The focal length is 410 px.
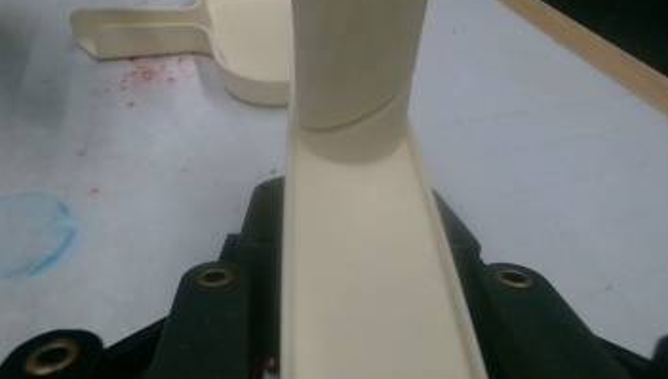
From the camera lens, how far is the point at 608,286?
18.6cm

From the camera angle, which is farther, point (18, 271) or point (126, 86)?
point (126, 86)

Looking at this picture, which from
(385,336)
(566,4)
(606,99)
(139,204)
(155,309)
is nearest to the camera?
(385,336)

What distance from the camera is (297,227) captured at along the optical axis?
0.085 m

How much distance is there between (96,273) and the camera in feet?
0.510

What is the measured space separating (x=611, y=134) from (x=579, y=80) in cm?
6.3

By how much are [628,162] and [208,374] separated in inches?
10.96

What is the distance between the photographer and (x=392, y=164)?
100 mm

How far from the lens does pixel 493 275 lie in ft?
0.250

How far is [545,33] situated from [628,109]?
0.109 meters

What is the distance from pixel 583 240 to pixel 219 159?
18.2cm

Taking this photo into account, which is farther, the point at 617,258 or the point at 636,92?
the point at 636,92

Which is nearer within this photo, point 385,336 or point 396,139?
point 385,336

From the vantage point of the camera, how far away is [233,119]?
0.233 metres

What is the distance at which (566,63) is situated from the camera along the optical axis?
1.093 feet

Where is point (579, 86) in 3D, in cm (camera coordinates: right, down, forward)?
(17.6, -7.4, 31.0)

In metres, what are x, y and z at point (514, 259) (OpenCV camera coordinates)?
(0.081, 0.032, 0.190)

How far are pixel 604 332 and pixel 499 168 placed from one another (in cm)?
9.5

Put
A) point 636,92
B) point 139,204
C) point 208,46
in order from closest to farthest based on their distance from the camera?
point 139,204 < point 208,46 < point 636,92

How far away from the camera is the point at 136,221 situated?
0.175 m

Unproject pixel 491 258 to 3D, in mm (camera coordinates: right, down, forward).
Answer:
(71, 31, 189)

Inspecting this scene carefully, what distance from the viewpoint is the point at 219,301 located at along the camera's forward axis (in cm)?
6.6

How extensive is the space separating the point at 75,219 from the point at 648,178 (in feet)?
0.984
